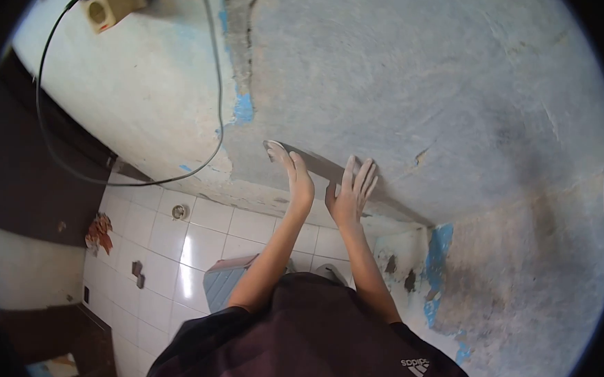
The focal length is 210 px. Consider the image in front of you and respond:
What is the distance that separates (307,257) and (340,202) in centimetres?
100.3

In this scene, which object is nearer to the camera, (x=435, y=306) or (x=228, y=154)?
(x=228, y=154)

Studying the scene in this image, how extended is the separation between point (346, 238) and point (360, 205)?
8.5 cm

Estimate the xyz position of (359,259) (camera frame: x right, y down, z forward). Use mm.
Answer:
(129, 157, 441)

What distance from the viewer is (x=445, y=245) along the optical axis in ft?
2.47

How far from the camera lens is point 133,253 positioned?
116.9cm

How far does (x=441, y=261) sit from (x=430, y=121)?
757 millimetres

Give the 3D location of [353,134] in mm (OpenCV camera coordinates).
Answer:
(94, -98, 370)

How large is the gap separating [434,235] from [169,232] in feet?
5.20

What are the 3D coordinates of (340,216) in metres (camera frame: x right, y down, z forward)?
(0.088, 0.063, 0.479)

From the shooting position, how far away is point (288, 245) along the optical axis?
1.319ft

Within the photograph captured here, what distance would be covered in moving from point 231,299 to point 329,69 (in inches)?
16.33

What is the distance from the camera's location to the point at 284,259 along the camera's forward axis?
0.40 meters

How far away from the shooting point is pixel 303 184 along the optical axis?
42.0 cm

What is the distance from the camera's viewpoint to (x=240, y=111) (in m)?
0.36

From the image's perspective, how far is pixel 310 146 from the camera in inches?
17.54

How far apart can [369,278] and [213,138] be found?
1.595ft

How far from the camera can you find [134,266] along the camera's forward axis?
111.1cm

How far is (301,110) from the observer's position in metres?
0.34
